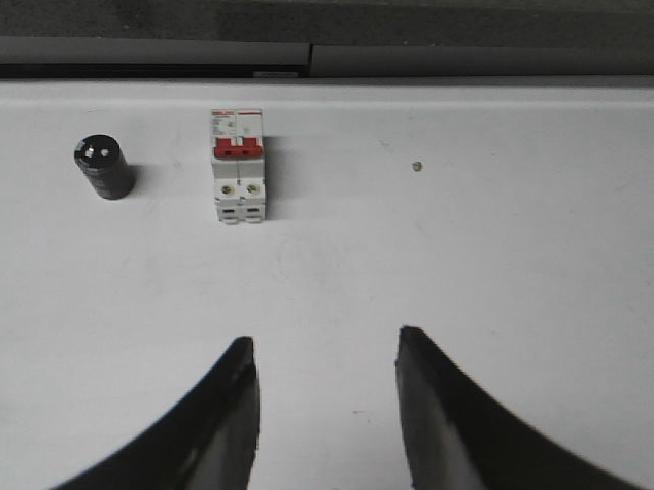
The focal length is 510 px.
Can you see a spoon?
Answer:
No.
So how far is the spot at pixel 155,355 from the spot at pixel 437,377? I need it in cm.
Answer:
30 cm.
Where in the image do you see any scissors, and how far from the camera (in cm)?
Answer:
Not in frame.
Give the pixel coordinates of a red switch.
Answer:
236,166
